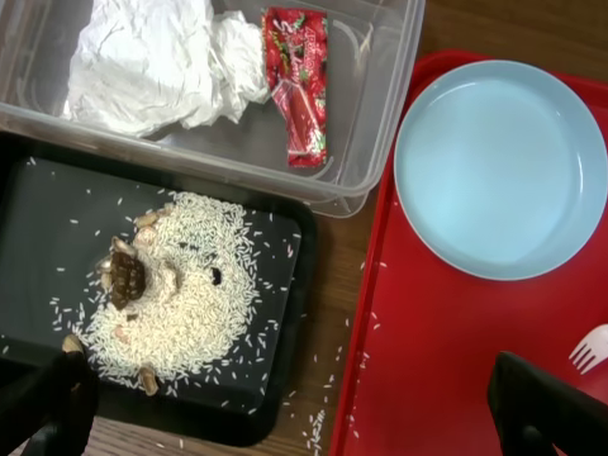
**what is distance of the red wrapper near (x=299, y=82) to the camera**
The camera is 338 millimetres from the red wrapper near (x=299, y=82).

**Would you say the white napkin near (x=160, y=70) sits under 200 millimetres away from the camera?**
No

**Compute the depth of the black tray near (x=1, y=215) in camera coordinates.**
Approximately 329 millimetres.

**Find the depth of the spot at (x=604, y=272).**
Maybe 365 millimetres.

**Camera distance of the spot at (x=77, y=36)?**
Roughly 342 millimetres.

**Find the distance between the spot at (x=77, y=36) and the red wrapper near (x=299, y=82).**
Just about 193 millimetres.

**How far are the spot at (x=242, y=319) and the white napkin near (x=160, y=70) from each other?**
That's roughly 213 millimetres.

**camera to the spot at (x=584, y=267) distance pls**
364 millimetres, roughly.

